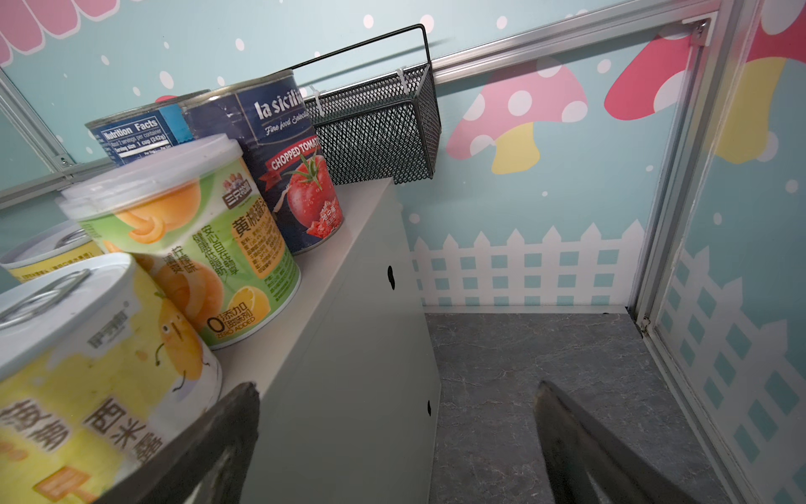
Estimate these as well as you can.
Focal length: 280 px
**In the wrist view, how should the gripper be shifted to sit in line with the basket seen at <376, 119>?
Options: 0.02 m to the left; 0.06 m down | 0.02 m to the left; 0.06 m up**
0.02 m to the left; 0.06 m up

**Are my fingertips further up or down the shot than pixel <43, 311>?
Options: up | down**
down

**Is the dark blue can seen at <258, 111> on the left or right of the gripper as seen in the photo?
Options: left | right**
left

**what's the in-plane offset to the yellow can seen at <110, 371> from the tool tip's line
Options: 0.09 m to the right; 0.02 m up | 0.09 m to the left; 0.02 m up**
0.09 m to the left; 0.02 m up

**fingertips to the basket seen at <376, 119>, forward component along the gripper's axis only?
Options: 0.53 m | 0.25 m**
0.25 m

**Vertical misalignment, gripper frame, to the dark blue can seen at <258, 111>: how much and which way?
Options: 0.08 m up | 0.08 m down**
0.08 m up

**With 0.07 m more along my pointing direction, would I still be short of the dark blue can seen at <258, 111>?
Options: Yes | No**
Yes

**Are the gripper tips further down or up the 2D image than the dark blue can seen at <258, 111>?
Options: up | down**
down

